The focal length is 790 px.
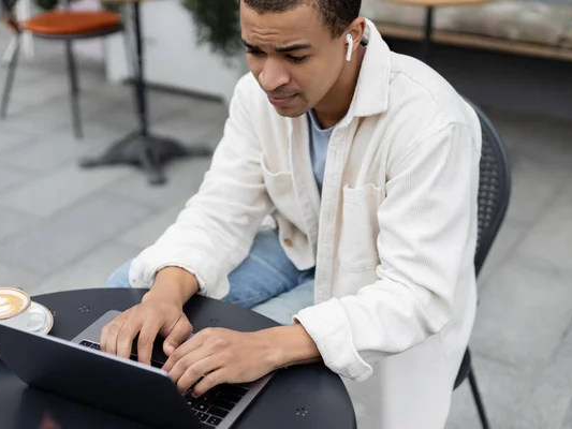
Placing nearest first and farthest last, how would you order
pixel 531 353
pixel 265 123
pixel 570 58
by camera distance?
pixel 265 123 → pixel 531 353 → pixel 570 58

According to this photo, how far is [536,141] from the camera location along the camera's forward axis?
3775mm

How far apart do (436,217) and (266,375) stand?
0.35 m

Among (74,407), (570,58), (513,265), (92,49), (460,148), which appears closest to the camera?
(74,407)

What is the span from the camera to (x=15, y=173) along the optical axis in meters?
3.44

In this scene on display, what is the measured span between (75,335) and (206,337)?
0.22 meters

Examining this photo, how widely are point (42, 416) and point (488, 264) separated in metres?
1.99

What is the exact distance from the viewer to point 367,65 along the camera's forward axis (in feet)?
4.17

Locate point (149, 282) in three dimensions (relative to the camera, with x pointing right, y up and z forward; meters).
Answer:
(-0.23, -0.11, 1.32)

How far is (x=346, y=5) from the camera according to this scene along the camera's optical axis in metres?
1.15

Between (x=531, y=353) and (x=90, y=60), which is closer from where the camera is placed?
(x=531, y=353)

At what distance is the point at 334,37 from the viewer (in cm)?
116

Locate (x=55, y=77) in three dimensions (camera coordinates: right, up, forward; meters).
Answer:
(-1.36, 0.80, 4.65)

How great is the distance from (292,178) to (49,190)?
2122 millimetres

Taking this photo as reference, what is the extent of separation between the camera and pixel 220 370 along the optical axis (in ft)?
3.38

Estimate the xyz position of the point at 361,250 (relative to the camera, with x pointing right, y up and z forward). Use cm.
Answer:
(13, -6, 133)

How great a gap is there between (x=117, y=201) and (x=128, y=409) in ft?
7.61

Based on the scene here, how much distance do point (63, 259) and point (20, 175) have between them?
801 mm

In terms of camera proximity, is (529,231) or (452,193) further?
(529,231)

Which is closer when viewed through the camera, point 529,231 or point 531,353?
point 531,353

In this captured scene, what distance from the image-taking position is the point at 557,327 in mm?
2384

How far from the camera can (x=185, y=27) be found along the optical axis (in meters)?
4.19

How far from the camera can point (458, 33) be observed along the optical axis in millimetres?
3761
